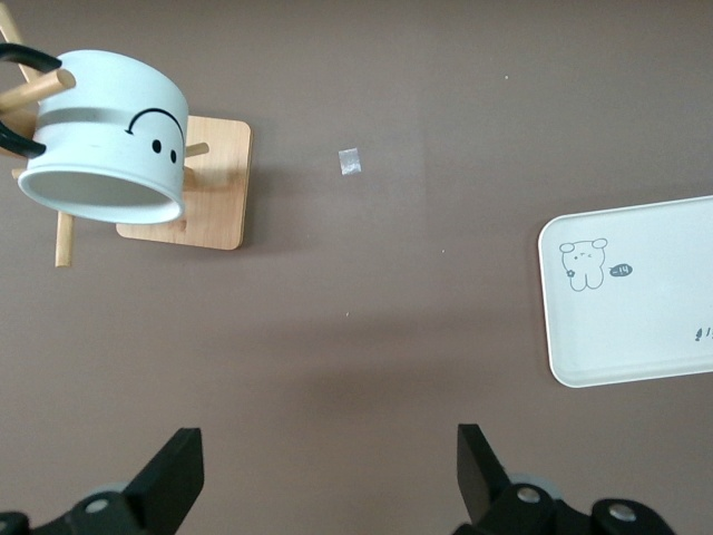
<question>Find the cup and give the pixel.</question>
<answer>x=107, y=135</answer>
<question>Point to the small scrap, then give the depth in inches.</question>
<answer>x=349, y=159, 21.3 inches</answer>
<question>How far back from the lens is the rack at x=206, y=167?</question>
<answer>About 21.2 inches</answer>
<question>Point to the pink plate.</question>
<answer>This image doesn't seem to have a pink plate in it.</answer>
